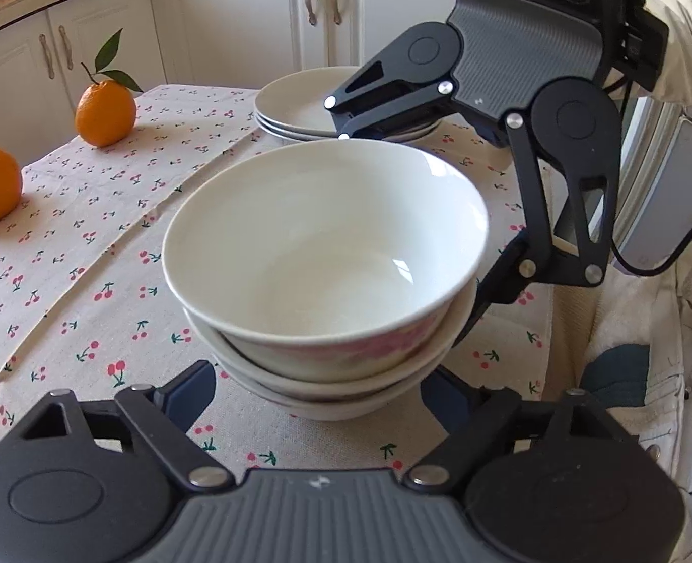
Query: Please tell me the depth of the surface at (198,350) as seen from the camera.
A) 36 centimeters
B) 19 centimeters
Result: B
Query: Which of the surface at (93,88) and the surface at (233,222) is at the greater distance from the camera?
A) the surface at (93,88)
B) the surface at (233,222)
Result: A
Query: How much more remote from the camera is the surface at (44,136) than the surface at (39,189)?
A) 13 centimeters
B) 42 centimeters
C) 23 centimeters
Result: B
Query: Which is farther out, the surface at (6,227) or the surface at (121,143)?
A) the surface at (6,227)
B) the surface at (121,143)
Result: B
